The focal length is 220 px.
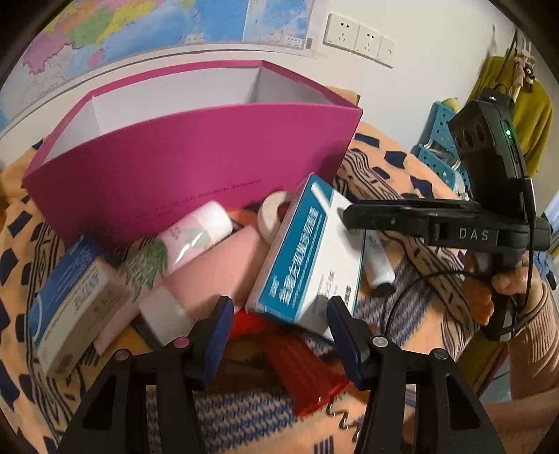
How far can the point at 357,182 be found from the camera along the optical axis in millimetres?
264

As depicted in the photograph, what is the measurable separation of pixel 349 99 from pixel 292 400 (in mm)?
578

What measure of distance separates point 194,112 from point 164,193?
0.220ft

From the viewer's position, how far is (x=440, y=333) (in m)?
0.151

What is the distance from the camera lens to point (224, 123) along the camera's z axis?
12.2 cm

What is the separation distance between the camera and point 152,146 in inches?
4.26

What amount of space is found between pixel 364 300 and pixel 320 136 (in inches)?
5.77

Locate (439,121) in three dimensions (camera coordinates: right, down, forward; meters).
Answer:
(0.624, -0.490, 0.561)

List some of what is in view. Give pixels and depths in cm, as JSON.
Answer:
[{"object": "pink bottle", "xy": [195, 238], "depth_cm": 14.6}, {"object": "pink block", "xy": [216, 276], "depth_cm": 13.2}, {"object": "red handle", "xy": [296, 366], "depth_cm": 10.6}, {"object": "open magenta box", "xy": [195, 157], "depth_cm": 13.3}, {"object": "tape roll", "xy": [271, 215], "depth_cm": 16.3}, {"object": "blue-and-white medicine box", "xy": [307, 264], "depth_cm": 13.0}]

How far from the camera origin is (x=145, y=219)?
152 millimetres

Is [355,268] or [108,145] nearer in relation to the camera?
[108,145]

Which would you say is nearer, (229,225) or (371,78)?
(229,225)

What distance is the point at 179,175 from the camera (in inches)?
5.43

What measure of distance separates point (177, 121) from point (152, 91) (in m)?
0.241

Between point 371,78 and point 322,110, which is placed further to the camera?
point 371,78

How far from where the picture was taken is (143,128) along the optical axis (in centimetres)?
9.4

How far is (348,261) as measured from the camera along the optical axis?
14.8 centimetres

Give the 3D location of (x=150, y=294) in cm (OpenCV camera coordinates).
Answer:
(-8.2, 3.0, 11.6)
